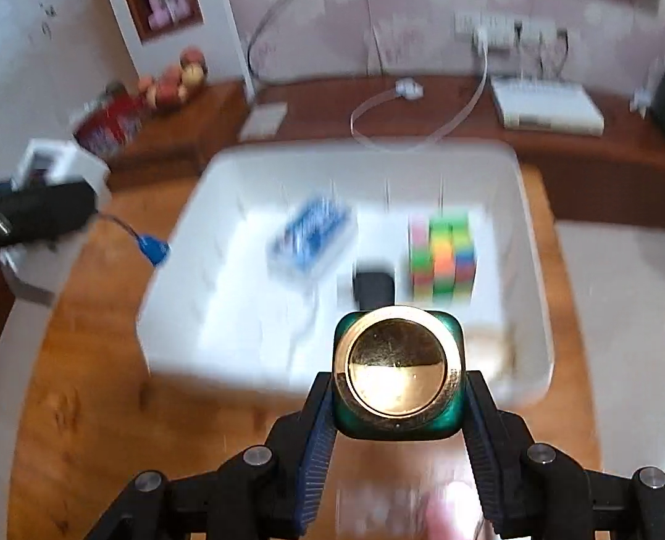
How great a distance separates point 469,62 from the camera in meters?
1.080

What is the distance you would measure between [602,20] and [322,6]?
2.983 ft

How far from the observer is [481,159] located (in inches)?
13.00

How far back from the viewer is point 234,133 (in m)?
1.134

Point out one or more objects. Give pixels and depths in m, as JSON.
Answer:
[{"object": "pink case", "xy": [449, 533], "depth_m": 0.205}, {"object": "gold cap", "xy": [397, 381], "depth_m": 0.096}, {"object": "colour cube", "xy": [443, 245], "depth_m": 0.301}, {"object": "black plug", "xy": [372, 287], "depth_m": 0.324}, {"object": "blue packet", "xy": [310, 231], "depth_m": 0.364}, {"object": "white bin", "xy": [209, 329], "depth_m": 0.359}]

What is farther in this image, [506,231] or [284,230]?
[284,230]

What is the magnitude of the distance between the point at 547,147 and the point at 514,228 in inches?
30.22

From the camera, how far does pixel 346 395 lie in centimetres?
9.7

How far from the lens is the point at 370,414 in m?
0.094

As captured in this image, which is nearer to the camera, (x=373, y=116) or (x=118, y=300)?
(x=118, y=300)

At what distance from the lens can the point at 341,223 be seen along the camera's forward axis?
362 millimetres

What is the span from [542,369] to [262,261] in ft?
0.944

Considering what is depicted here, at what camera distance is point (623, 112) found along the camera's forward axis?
2.968ft

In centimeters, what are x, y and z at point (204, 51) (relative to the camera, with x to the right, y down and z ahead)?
(-46.3, -73.1, 109.2)

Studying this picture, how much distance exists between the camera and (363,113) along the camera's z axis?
1046mm

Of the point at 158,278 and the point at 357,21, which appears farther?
the point at 357,21

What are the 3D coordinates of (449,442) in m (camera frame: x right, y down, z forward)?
(0.085, 0.132, 0.258)

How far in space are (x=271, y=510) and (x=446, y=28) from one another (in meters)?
1.294
